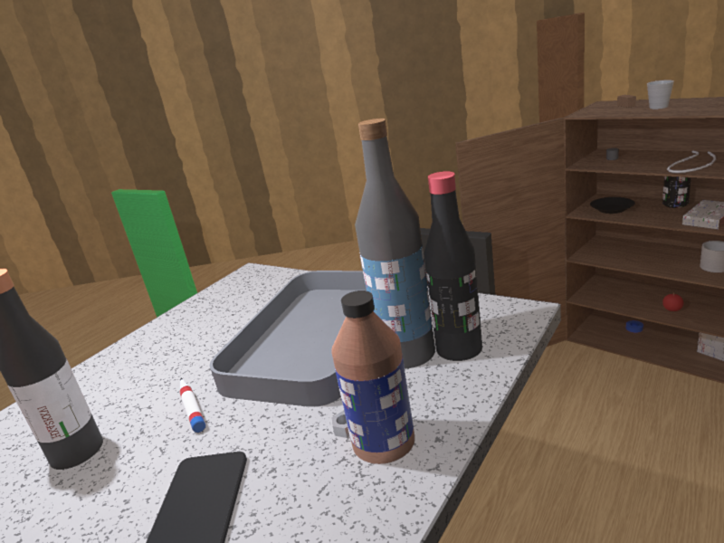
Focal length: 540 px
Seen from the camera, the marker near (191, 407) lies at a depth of 651mm.
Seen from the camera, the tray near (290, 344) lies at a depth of 774mm.
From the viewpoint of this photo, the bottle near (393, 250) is 612mm away.
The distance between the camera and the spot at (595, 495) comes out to 1550mm.
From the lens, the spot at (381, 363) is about 493mm away.
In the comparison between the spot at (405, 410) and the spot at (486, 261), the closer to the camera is the spot at (405, 410).
